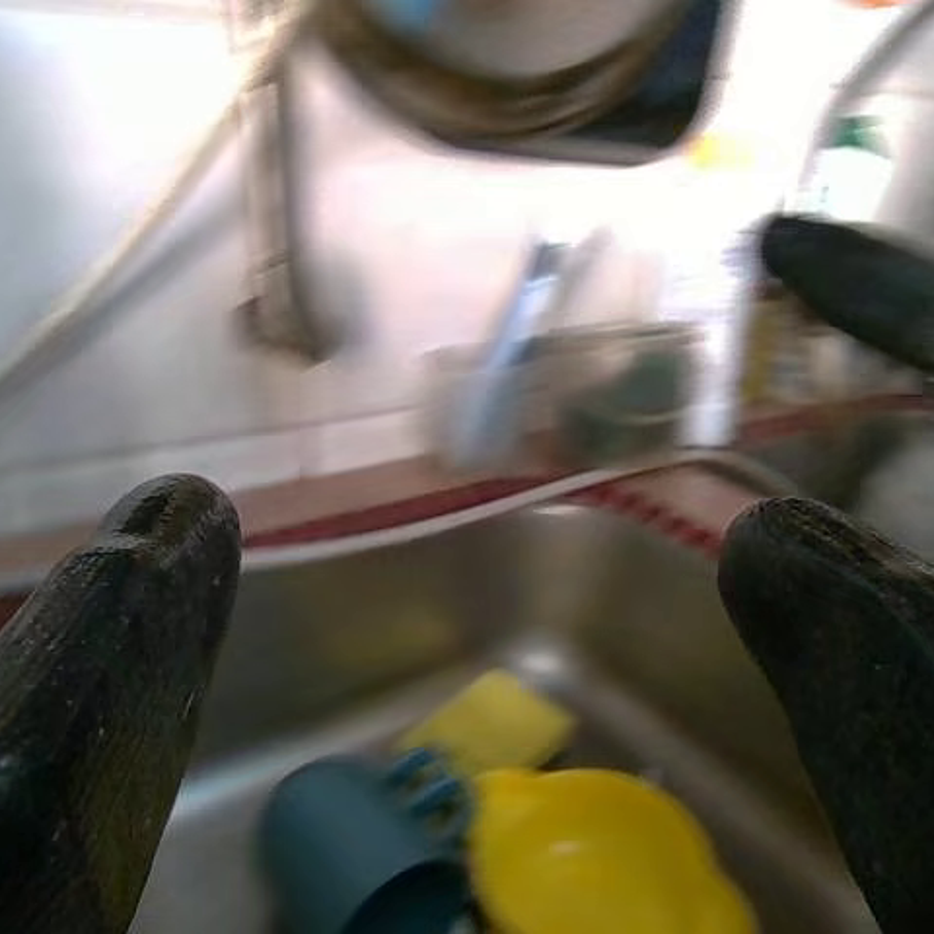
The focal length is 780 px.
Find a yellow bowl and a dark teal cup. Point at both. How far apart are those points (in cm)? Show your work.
Yellow bowl: pixel (590, 851), depth ≈ 38.2 cm
Dark teal cup: pixel (360, 837), depth ≈ 36.5 cm
Gap across the image ≈ 11.2 cm
Depth gap = 38.2 − 36.5 = 1.7 cm
Distance = √(gap across the image² + depth gap²) = √(11.2² + 1.7²) = 11.3 cm
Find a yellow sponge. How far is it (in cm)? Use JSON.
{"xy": [499, 724], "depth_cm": 50.2}
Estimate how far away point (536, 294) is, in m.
0.498
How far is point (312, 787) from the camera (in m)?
0.394
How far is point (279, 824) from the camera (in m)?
0.384
